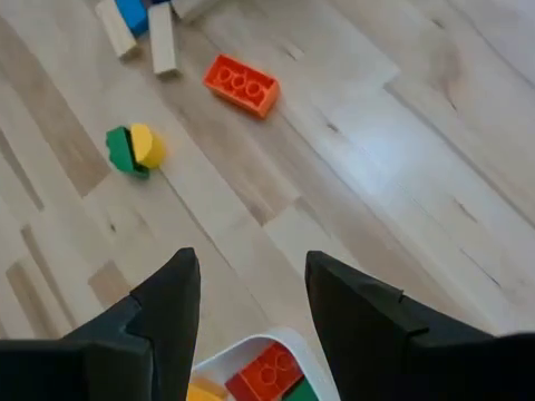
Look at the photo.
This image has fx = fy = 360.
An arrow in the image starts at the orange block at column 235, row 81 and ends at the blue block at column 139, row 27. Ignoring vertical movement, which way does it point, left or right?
left

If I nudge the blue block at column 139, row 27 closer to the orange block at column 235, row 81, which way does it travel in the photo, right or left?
right

